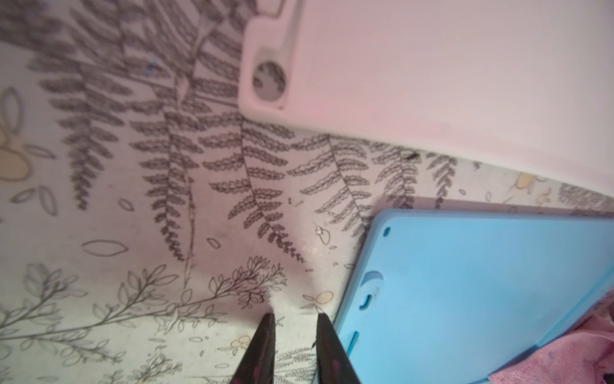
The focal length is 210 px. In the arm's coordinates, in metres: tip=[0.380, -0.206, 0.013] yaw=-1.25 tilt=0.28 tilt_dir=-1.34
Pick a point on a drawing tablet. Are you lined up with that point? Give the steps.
Drawing tablet: pixel (468, 287)
Spot straight below the gripper: (299, 316)
Offset right in the image ≈ 0.101 m
Offset up in the image ≈ -0.013 m, after correcting for the viewing angle (in raw pixels, the point is above the landing spot)
Image right, in the arm's axes = (cos(yaw), sin(yaw)) = (cos(-1.25), sin(-1.25)) = (0.315, -0.949)
Image up, in the arm's axes = (-sin(yaw), cos(yaw)) = (0.949, 0.315)
Move = offset right × image right + offset up × image up = 0.101 × (0.315, -0.949) + (-0.013) × (0.949, 0.315) = (0.019, -0.100) m
New position = tip + move = (0.380, -0.206) + (0.019, -0.100) = (0.399, -0.306) m
Length of the move = √(0.019² + (-0.100)²) = 0.102 m
Lined up (within 0.02 m)? 0.102 ≥ 0.02, so no
